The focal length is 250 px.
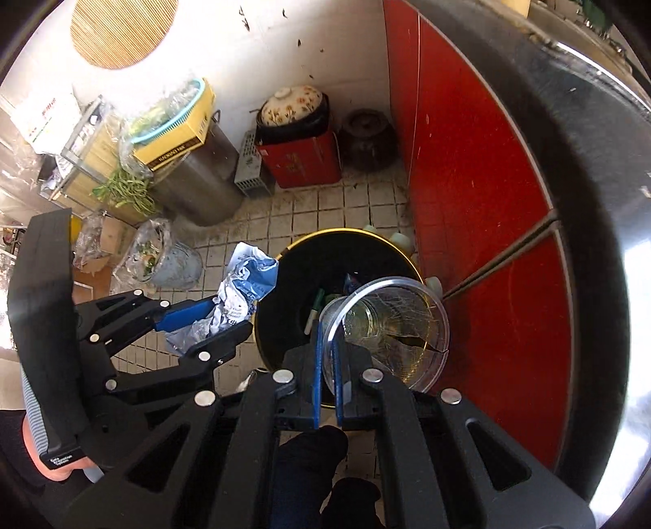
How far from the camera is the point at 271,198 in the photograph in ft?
3.304

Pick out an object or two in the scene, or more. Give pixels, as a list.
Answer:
- cracked clear plastic cup (391, 322)

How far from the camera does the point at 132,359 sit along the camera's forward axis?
0.945 m

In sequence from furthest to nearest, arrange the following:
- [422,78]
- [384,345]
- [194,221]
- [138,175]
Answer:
1. [194,221]
2. [138,175]
3. [422,78]
4. [384,345]

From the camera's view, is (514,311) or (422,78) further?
(422,78)

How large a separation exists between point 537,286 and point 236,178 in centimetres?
98.3

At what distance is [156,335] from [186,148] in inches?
33.61

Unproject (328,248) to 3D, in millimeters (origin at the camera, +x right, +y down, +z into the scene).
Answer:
(1, -29, 392)

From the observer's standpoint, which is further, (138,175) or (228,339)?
(138,175)

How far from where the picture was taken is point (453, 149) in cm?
29.0

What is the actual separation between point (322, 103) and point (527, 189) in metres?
0.760

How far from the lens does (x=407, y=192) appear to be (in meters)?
0.897

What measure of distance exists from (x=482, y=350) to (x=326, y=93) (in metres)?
0.952

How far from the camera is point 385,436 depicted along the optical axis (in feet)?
0.168

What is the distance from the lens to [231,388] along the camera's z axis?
815mm

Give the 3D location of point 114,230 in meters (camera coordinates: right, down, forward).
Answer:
(-1.078, -0.179, 0.912)

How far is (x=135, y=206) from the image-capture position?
0.683 m

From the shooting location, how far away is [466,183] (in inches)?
10.58
